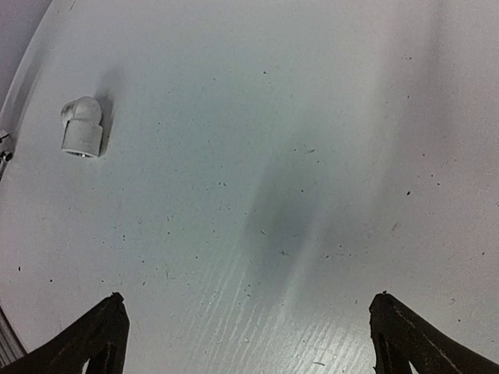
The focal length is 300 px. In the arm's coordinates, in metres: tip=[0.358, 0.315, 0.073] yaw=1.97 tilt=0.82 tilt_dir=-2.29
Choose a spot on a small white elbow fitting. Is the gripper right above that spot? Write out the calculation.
Small white elbow fitting: at (82, 113)
Spot straight below the gripper: (306, 286)
Offset right in the image ≈ -0.189 m
Offset up in the image ≈ 0.136 m
Image right, in the arm's axes = (cos(yaw), sin(yaw)) = (cos(1.97), sin(1.97)) = (-0.389, 0.921)
Image up, in the arm's axes = (-sin(yaw), cos(yaw)) = (-0.921, -0.389)
Move = offset right · image right + offset up · image up = -0.189 · (-0.389, 0.921) + 0.136 · (-0.921, -0.389) = (-0.052, -0.227) m
New position = tip + move = (0.358, 0.315) + (-0.052, -0.227) = (0.306, 0.088) m
Distance to move = √((-0.052)² + (-0.227)²) = 0.233 m
Lined up (within 0.02 m)? 0.233 ≥ 0.02, so no
